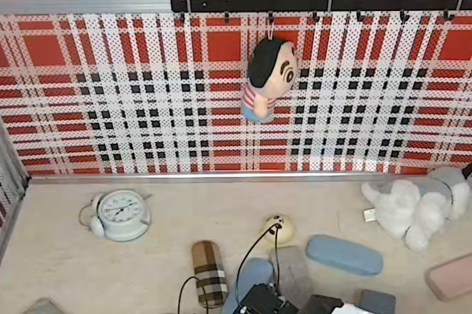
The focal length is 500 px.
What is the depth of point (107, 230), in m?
1.10
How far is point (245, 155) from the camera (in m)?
1.27
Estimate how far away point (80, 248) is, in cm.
110.5
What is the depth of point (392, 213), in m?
1.07
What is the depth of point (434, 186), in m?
1.08
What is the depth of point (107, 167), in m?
1.28
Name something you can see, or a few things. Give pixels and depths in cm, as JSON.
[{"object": "white plush toy", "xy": [412, 214], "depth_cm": 106.7}, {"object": "white alarm clock", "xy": [122, 216], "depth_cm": 110.7}]
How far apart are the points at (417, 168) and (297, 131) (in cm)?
33.2
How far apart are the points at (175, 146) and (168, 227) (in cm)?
22.1
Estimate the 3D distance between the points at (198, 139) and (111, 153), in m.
0.22
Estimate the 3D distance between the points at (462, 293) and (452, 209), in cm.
19.6
